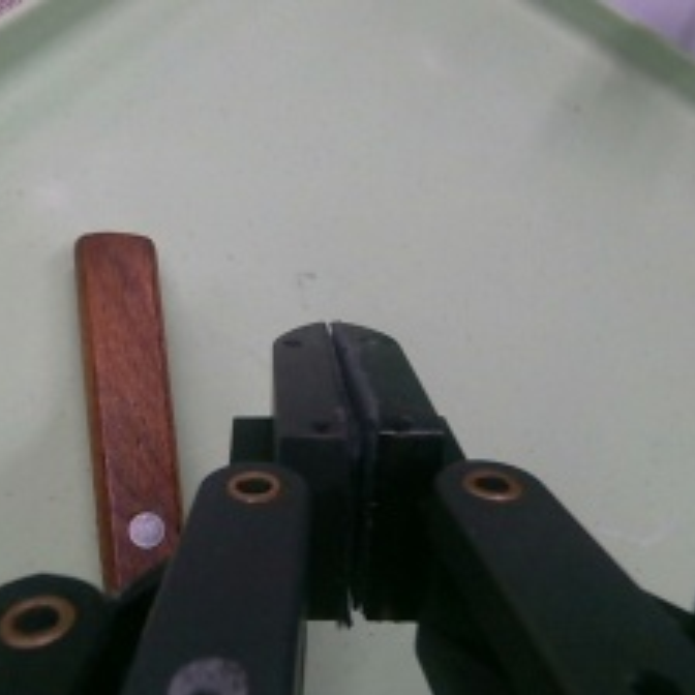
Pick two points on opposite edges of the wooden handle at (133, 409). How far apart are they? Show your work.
True size ≈ 1.6 cm
Opposite edges: (87, 414), (173, 405)
Size in pixels = √((173 - 87)² + (414 - 405)²) = 86 px
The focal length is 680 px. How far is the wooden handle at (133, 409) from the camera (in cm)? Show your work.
Depth = focal length · true size / size in pixels = 680 · 1.6 / 86 = 12.7 cm
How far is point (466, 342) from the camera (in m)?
0.162
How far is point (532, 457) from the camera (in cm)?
15.3
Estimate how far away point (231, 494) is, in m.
0.071
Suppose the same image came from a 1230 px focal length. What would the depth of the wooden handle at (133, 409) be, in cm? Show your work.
Depth = focal length · true size / size in pixels = 1230 · 1.6 / 86 = 22.9 cm
